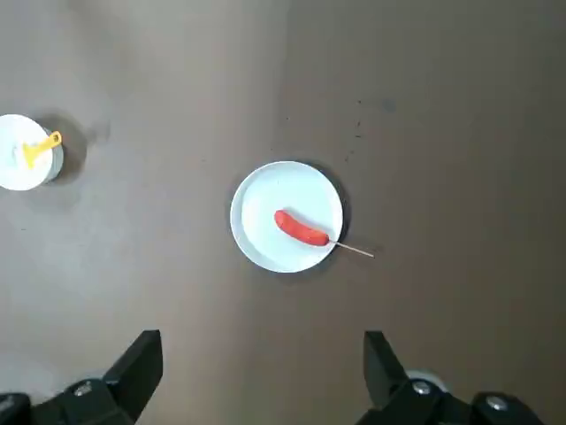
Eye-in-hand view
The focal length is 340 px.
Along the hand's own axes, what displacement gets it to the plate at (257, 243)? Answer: left by 3.8 centimeters, then down by 4.5 centimeters, then forward by 42.4 centimeters
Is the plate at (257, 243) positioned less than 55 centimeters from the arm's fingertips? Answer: yep
